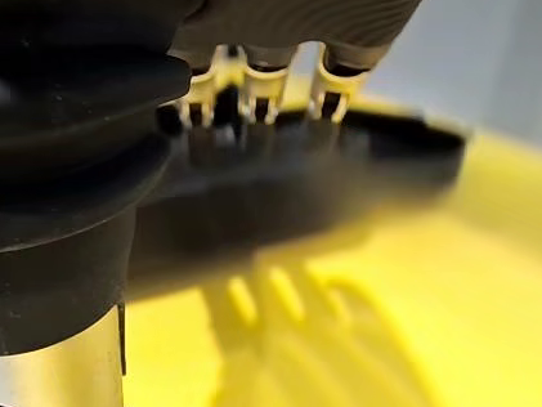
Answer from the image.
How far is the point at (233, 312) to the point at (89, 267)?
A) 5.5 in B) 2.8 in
A
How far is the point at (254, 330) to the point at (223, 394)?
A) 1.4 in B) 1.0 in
A
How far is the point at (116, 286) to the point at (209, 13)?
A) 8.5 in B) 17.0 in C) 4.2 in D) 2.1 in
D
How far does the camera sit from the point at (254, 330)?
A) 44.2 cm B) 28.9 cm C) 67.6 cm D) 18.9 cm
D
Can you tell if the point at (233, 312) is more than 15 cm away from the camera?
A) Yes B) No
A
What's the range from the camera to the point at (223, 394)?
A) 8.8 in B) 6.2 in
B
